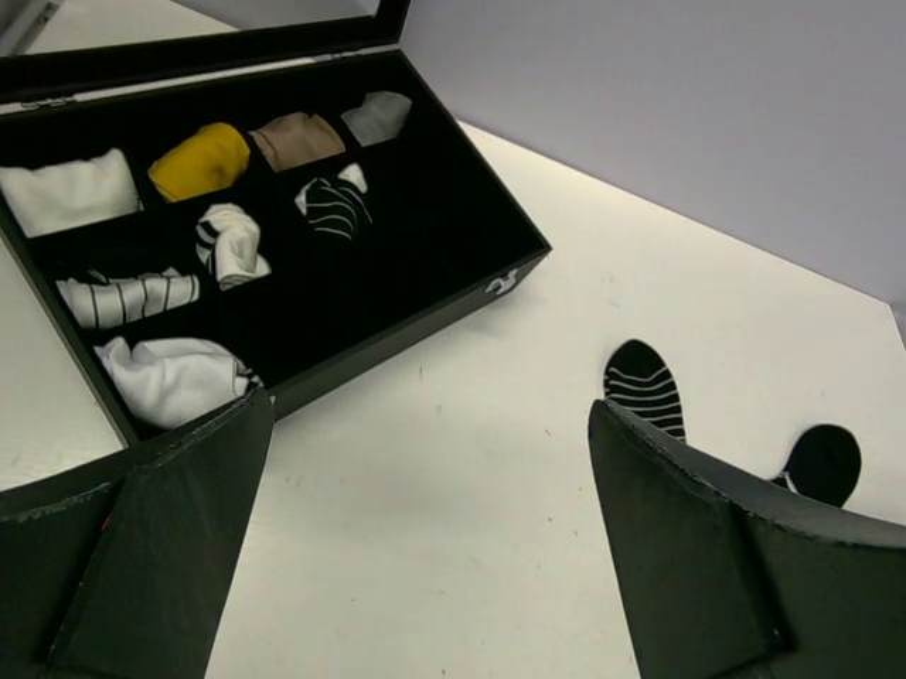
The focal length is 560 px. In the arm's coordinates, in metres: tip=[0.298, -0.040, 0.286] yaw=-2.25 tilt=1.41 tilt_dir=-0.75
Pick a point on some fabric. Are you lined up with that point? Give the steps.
Fabric: at (51, 198)
Spot straight below the gripper: (277, 551)
Offset right in the image ≈ -0.186 m
Offset up in the image ≈ 0.198 m
Image right, in the arm's axes = (cos(yaw), sin(yaw)) = (cos(-2.25), sin(-2.25)) = (-0.628, -0.778)
Image up, in the arm's axes = (-sin(yaw), cos(yaw)) = (0.778, -0.628)
Move = offset right × image right + offset up × image up = -0.186 × (-0.628, -0.778) + 0.198 × (0.778, -0.628) = (0.271, 0.020) m
Target = tip + move = (0.298, -0.040) + (0.271, 0.020) = (0.569, -0.020) m
Distance to move = √(0.271² + 0.020²) = 0.272 m
Lined up (within 0.02 m)? 0.272 ≥ 0.02, so no
